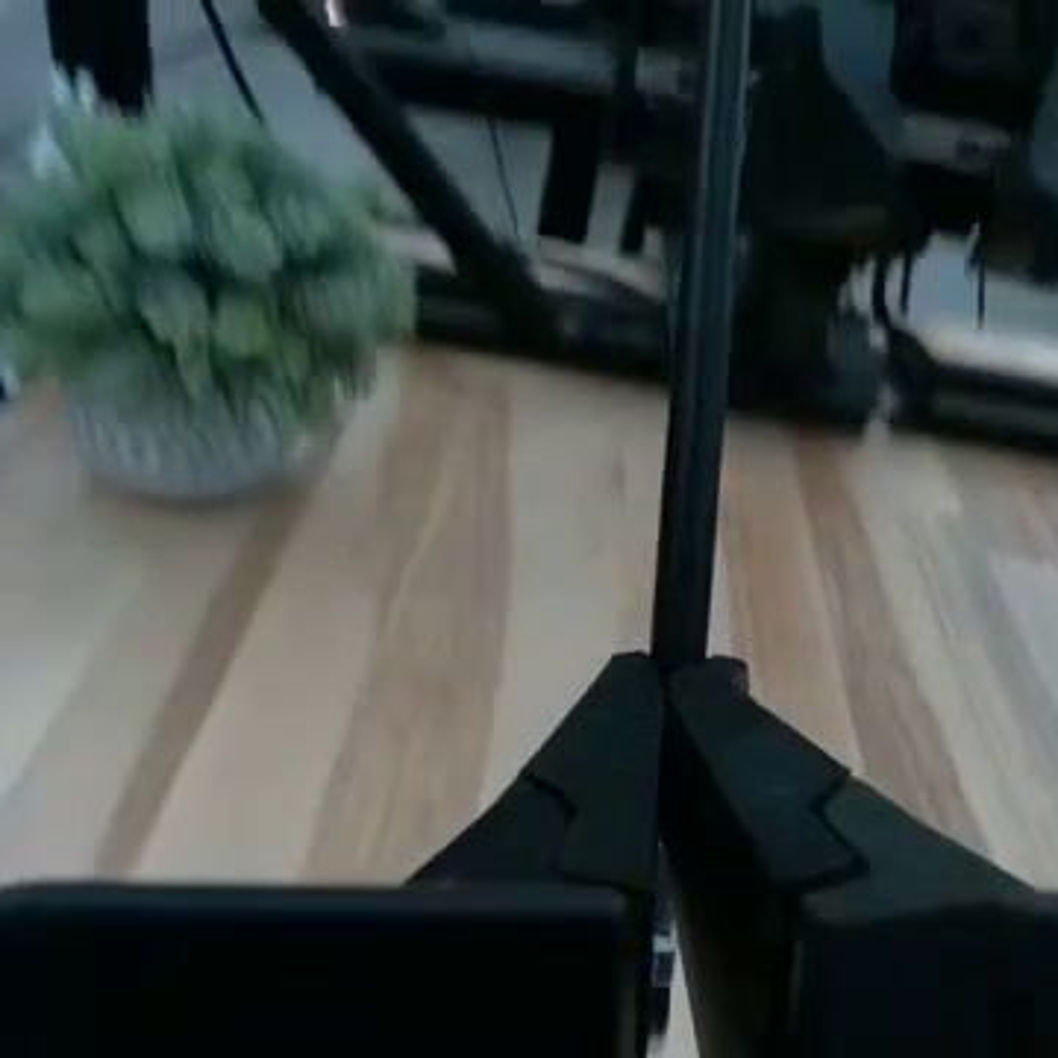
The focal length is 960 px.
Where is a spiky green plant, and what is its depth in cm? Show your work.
Position in the image: (183, 268)
Opposite edges: (168, 393), (213, 114)
Apparent size = sqrt((213 - 168)**2 + (393 - 114)**2) = 283 px
Actual size ~ 9.7 cm
Depth = focal length * actual size / apparent size = 960 * 9.7 / 283 = 32.9 cm
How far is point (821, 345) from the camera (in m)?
0.519
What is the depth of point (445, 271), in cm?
54.4
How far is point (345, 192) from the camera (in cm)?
34.5
